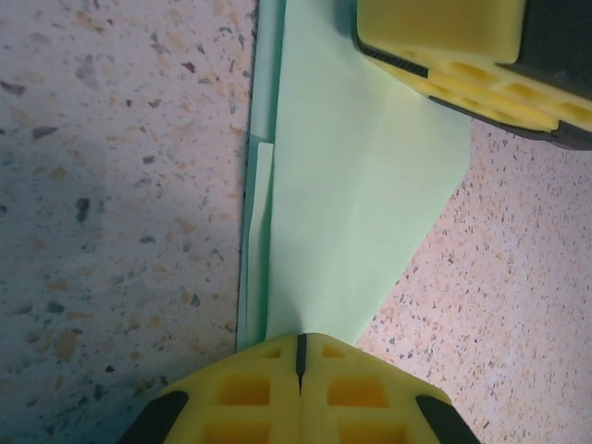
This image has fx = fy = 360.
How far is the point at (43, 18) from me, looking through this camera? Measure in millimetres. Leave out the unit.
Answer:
60
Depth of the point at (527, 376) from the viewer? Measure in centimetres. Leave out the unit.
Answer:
19.4
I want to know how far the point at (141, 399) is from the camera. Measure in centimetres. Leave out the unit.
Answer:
7.3
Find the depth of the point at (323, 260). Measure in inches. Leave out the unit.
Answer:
3.9
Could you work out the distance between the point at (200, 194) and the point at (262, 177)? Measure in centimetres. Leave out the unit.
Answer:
1.6
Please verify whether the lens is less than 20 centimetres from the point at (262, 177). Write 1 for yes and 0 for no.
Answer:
1
